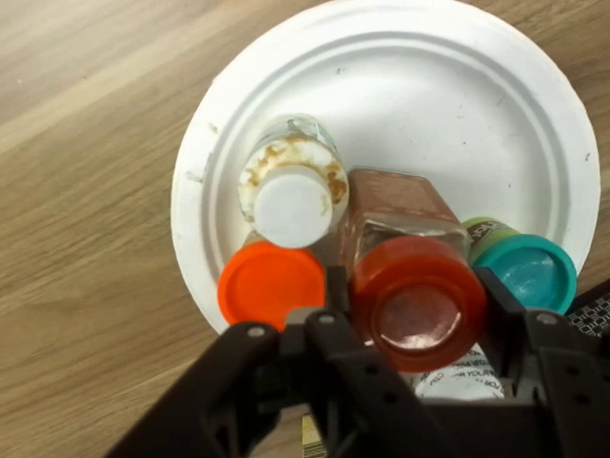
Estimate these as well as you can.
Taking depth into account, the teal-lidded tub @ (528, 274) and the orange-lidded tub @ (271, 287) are 5 in apart.
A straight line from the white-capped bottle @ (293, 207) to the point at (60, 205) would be 6 in long.
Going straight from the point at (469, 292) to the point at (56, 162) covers 8 in.
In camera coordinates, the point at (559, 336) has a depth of 4 in.
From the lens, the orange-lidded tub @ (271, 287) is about 8 in away.
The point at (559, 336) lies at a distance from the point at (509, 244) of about 4 in.
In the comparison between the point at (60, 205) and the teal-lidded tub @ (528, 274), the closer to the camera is the teal-lidded tub @ (528, 274).
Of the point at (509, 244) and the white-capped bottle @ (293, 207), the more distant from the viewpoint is the point at (509, 244).
